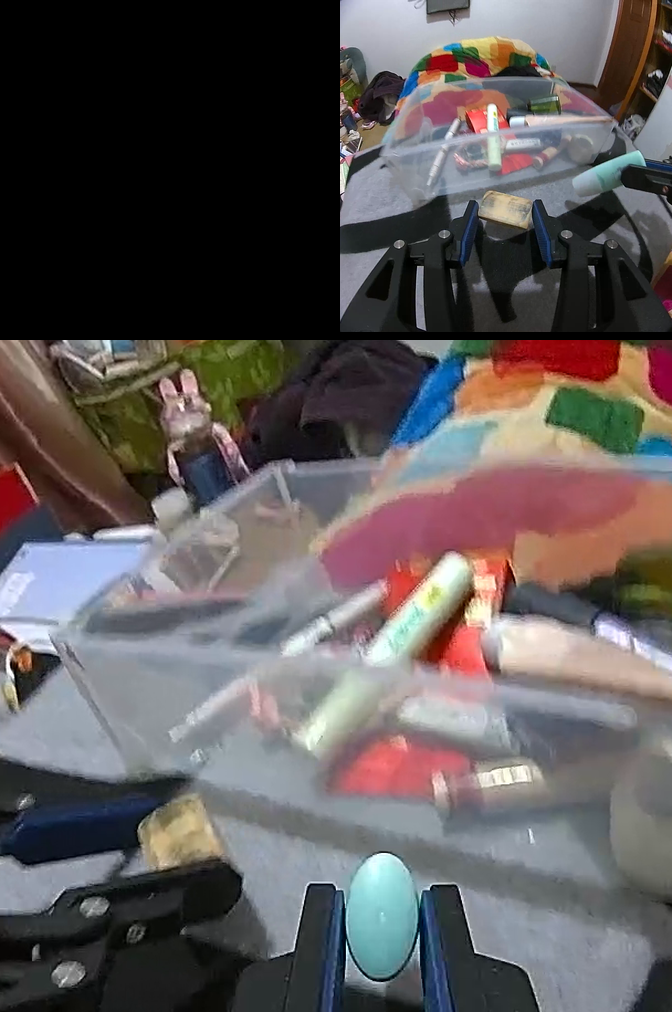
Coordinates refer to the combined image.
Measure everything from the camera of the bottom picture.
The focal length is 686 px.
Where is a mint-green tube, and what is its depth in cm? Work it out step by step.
Location: (383, 916)
Edges: (381, 853), (381, 983)
Size in pixels = 983 - 853 = 130 px
Actual size ≈ 2.4 cm
Depth = focal length × actual size / size in pixels = 686 × 2.4 / 130 = 12.7 cm
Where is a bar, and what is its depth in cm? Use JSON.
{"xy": [177, 830], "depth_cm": 20.7}
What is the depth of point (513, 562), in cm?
30.5
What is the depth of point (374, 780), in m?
0.212
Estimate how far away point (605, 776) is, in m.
0.161
